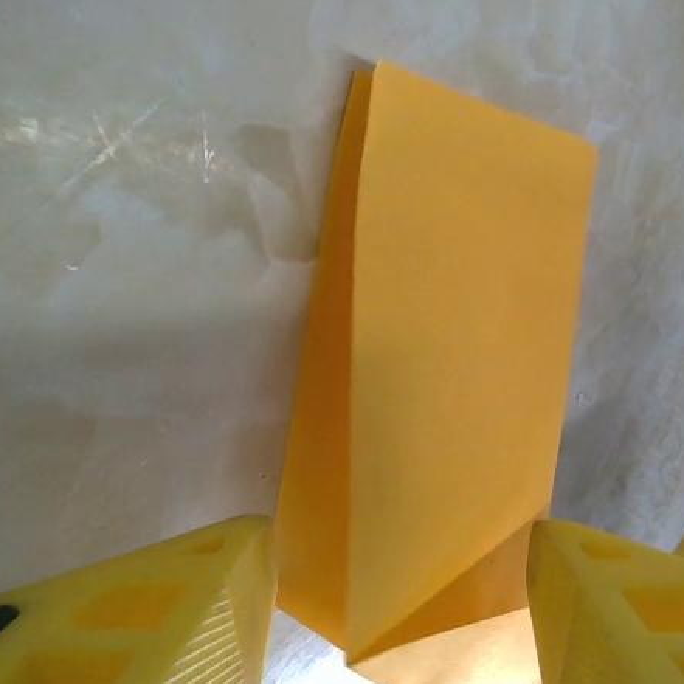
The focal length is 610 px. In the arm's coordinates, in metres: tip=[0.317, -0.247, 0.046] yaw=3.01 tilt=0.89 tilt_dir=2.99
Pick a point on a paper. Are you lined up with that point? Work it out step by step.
Paper: pixel (430, 397)
Going straight down, the gripper lands at: (274, 466)
Offset right in the image ≈ 0.032 m
Offset up in the image ≈ 0.003 m
Image right, in the arm's axes = (cos(yaw), sin(yaw)) = (cos(3.01), sin(3.01)) = (-0.991, 0.131)
Image up, in the arm's axes = (-sin(yaw), cos(yaw)) = (-0.131, -0.991)
Move = offset right * image right + offset up * image up = 0.032 * (-0.991, 0.131) + 0.003 * (-0.131, -0.991) = (-0.032, 0.001) m
New position = tip + move = (0.317, -0.247) + (-0.032, 0.001) = (0.285, -0.246) m
Length of the move = sqrt((-0.032)^2 + 0.001^2) = 0.032 m
Lined up (within 0.02 m)? 0.032 >= 0.02, so no
